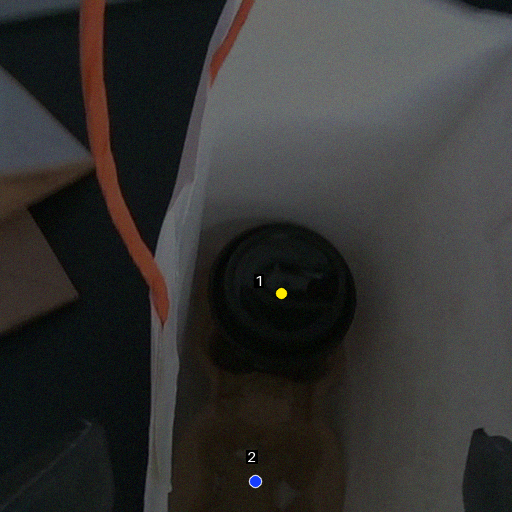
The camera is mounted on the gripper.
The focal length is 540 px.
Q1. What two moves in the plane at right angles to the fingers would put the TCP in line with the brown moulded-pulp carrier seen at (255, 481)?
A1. Left: 2.4 centimetres, down: 21.2 centimetres.

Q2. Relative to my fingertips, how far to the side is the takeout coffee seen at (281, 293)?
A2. Left: 0.6 centimetres.

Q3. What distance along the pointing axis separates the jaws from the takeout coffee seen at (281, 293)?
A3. 20.6 centimetres.

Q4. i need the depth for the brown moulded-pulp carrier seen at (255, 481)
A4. 36.6 centimetres.

